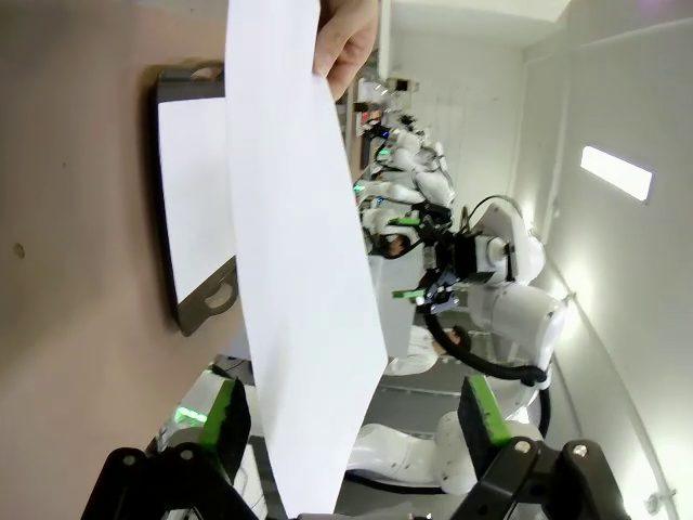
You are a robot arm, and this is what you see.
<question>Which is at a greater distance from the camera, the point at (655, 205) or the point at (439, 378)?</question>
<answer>the point at (439, 378)</answer>
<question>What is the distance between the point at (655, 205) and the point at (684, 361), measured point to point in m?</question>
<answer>0.99 m</answer>
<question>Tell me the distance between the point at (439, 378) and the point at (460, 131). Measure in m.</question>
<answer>3.39 m</answer>
